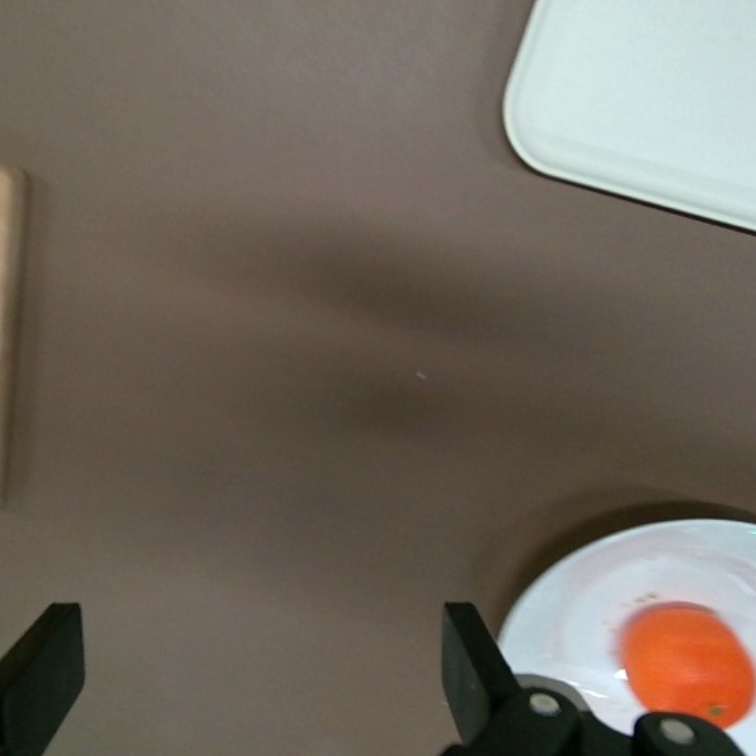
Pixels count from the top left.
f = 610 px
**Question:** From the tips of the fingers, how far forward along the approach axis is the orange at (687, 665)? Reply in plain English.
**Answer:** The orange at (687, 665): 8 in.

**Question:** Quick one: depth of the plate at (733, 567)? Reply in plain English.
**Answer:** About 15 in.

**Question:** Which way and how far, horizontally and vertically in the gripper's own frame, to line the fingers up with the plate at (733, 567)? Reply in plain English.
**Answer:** Go 11 in right and 3 in down.

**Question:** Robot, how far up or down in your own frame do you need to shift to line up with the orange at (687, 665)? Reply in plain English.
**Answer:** 5 in down relative to the gripper axis.

